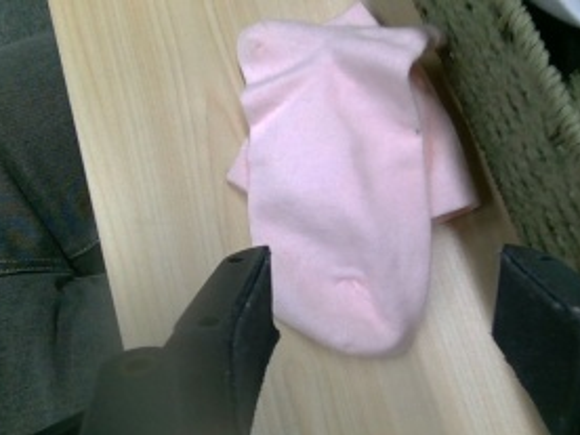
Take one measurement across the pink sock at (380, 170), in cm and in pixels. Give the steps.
Real span ≈ 10.2 cm
Edge pixels: (248, 211), (459, 146)
Apparent span = √((459 - 248)² + (211 - 146)²) = 221 px
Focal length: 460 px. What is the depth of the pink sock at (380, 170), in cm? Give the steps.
Depth = focal length × real span / apparent span = 460 × 10.2 / 221 = 21.2 cm
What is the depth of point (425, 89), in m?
0.21
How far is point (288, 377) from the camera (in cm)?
20.3
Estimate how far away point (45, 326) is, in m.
0.30
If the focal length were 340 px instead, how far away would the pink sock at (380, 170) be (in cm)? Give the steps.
Depth = focal length × real span / apparent span = 340 × 10.2 / 221 = 15.7 cm
